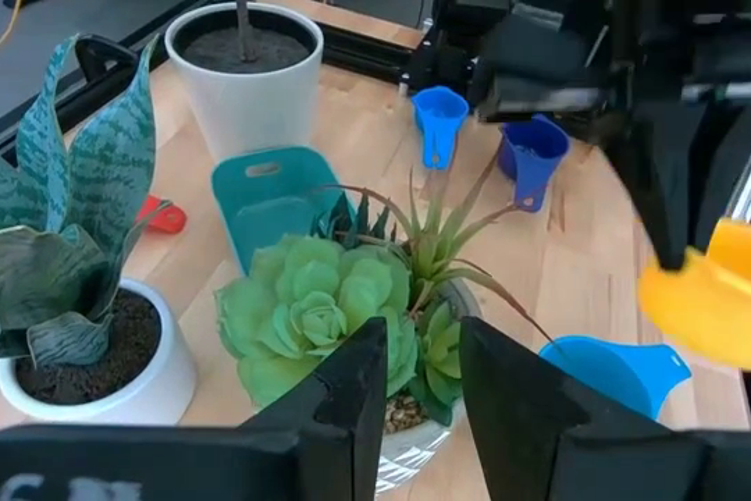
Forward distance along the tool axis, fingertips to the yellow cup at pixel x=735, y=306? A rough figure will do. 3 inches
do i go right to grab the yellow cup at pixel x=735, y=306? yes
